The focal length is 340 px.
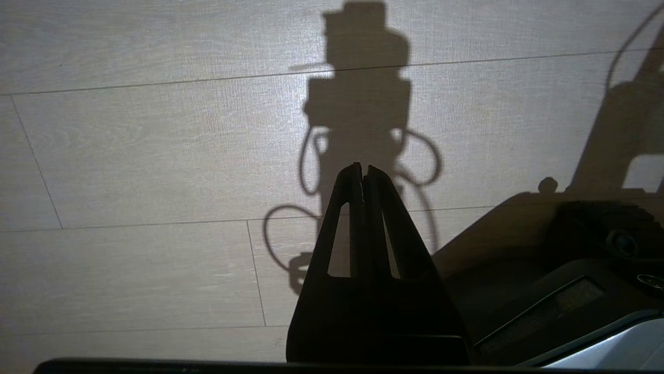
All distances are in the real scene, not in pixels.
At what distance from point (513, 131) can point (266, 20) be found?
34.3cm

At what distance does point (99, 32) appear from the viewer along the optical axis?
0.413m

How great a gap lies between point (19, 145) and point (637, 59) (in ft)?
2.665

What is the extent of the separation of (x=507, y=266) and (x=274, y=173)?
0.364 m

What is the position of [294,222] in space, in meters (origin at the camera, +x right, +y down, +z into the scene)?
(-0.054, 0.048, 0.492)

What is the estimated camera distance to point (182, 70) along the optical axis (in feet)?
1.393

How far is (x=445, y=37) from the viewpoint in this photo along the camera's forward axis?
1.325 ft

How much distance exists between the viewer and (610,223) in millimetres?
380

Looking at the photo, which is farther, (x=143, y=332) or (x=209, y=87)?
(x=143, y=332)

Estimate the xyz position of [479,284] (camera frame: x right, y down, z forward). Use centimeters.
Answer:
(20.5, 13.3, 46.6)

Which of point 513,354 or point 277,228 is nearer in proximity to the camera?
point 513,354

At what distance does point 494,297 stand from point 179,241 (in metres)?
0.449

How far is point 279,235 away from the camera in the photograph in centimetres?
50.1

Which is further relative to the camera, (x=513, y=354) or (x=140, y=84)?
(x=140, y=84)

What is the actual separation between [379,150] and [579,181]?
281 mm

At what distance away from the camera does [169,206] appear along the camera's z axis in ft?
1.608

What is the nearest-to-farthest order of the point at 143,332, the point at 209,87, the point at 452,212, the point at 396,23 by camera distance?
the point at 396,23 < the point at 209,87 < the point at 452,212 < the point at 143,332

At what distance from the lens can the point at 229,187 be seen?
47.6 centimetres

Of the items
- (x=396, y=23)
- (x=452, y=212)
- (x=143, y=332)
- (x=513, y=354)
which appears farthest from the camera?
(x=143, y=332)

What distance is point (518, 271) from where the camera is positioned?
0.473 meters

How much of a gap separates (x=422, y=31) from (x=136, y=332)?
646 millimetres

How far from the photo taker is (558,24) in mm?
396

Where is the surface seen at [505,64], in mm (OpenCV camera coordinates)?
(213, -153, 413)
